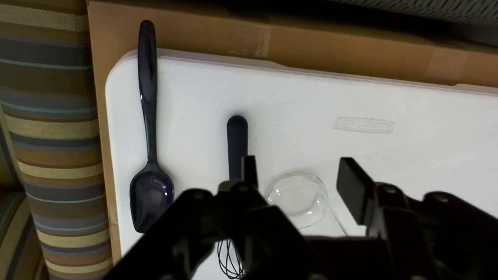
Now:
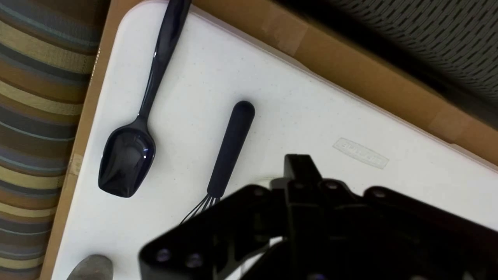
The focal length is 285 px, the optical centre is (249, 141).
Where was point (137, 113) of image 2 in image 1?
[146, 159]
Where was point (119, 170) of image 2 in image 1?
[148, 212]
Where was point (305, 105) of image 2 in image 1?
[292, 100]
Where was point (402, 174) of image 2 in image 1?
[413, 131]
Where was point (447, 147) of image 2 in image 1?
[449, 90]
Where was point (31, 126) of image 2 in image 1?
[67, 195]
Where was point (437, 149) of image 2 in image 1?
[439, 97]
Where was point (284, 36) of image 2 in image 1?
[252, 43]
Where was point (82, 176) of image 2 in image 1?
[121, 224]
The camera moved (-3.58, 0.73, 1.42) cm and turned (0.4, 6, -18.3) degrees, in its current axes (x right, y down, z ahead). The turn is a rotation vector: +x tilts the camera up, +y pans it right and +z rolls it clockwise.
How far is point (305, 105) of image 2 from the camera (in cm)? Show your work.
Same point in image 1: (292, 100)
Lens distortion: small
With the camera's turn undone = (292, 100) rotated by (-0.4, -6, 18.3) degrees = (273, 113)
Shift in x = 273 − 305 = -32 px
Pixels from centre = 273 − 249 = 24 px
Depth = (focal length × move right − pixels from centre × move ahead) / shift = (285 × (-3.58) − 24 × 1.42) / (-32) = (-1020.3 − 34.08) / (-32) = -1054.38 / (-32) = 32.9 cm
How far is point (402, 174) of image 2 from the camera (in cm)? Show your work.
Same point in image 1: (413, 131)
Lens distortion: small
With the camera's turn undone = (413, 131) rotated by (-0.4, -6, 18.3) degrees = (371, 178)
Shift in x = 371 − 402 = -31 px
Pixels from centre = 371 − 249 = 122 px
Depth = (focal length × move right − pixels from centre × move ahead) / shift = (285 × (-3.58) − 122 × 1.42) / (-31) = (-1020.3 − 173.24) / (-31) = -1193.54 / (-31) = 38.5 cm
